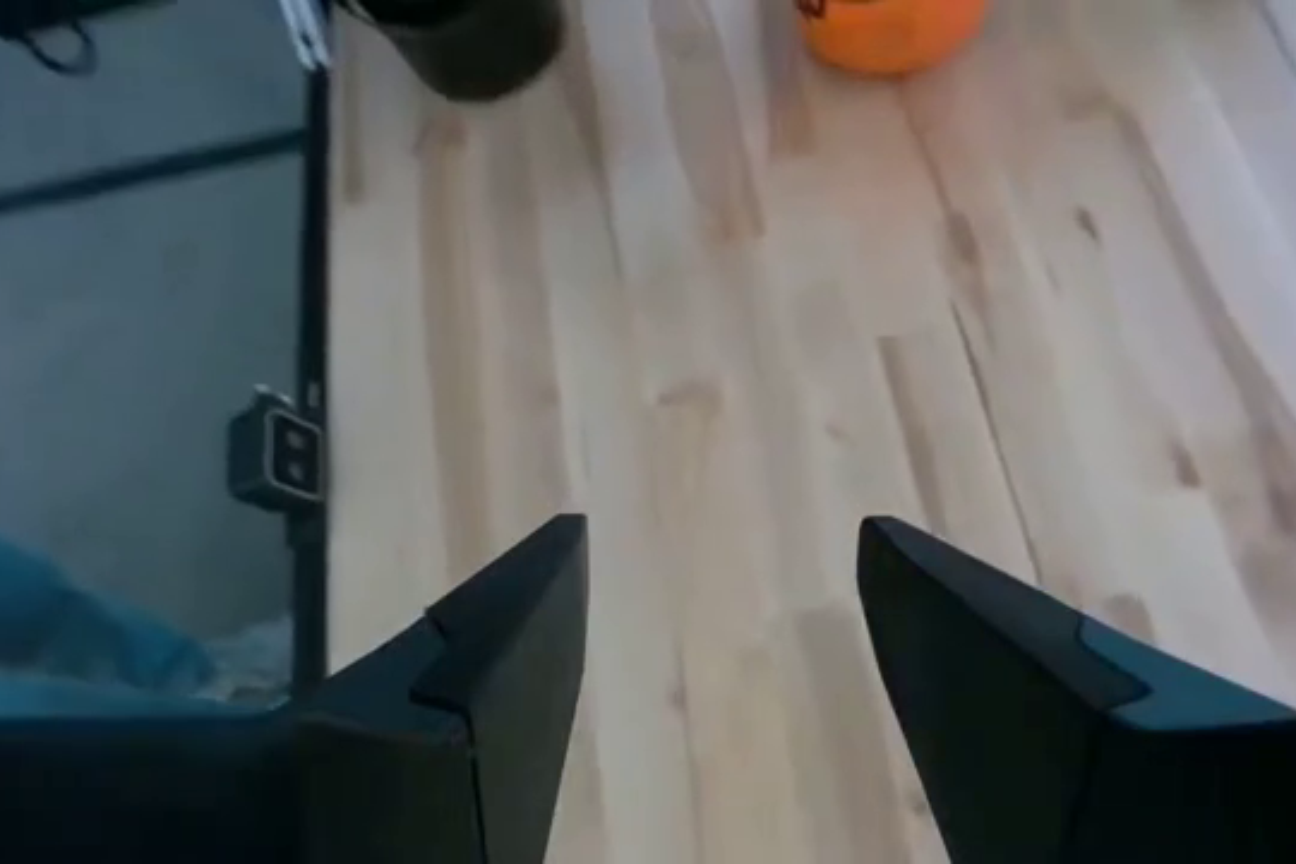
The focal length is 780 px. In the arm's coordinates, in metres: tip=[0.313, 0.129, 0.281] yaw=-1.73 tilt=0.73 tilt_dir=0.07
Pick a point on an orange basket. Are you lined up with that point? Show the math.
Orange basket: pixel (882, 37)
Going straight down, the gripper lands at: (816, 666)
Error right in the picture ≈ 0.058 m
Error up in the picture ≈ 0.338 m
Picture right, in the arm's axes = (cos(yaw), sin(yaw)) = (cos(-1.73), sin(-1.73)) = (-0.159, -0.987)
Picture up, in the arm's axes = (-sin(yaw), cos(yaw)) = (0.987, -0.159)
Move = error right × picture right + error up × picture up = 0.058 × (-0.159, -0.987) + 0.338 × (0.987, -0.159) = (0.324, -0.111) m
New position = tip + move = (0.313, 0.129) + (0.324, -0.111) = (0.637, 0.018) m
Length of the move = √(0.324² + (-0.111)²) = 0.342 m
Lined up (within 0.02 m)? 0.342 ≥ 0.02, so no
